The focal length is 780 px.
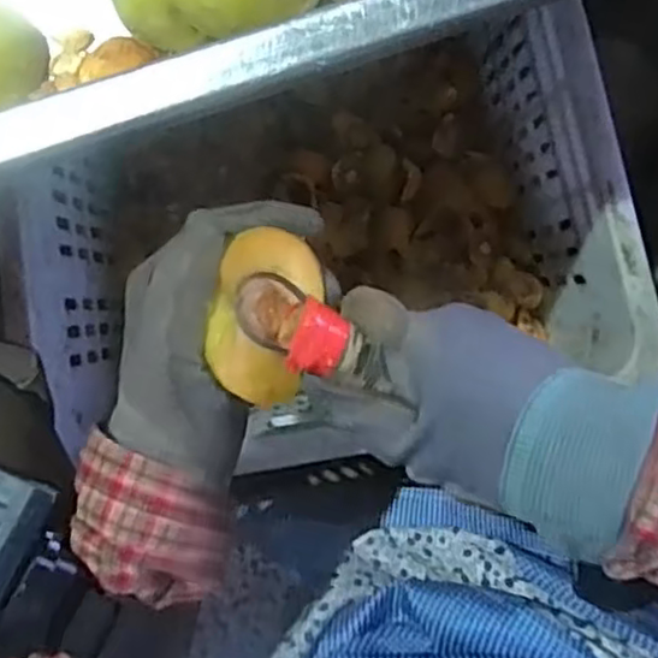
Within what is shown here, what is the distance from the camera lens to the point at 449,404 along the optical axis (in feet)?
0.963

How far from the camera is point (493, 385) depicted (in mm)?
290

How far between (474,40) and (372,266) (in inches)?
7.64

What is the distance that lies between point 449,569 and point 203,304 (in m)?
0.224

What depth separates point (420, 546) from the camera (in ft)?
1.493

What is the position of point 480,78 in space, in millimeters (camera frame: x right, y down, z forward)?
(119, -198, 586)

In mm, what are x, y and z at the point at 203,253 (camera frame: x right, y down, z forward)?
(-47, -31, 290)

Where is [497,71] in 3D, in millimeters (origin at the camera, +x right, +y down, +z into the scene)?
(126, -194, 557)

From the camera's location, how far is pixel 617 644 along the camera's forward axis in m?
0.392

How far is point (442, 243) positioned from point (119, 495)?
0.345m

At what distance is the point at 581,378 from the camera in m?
0.295

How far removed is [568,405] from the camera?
285 mm

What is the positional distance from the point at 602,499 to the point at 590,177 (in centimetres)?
24.0

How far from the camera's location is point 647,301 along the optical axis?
1.477ft

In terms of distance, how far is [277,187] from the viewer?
0.588 meters

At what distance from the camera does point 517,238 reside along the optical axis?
583 millimetres

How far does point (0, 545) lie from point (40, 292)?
0.617 feet
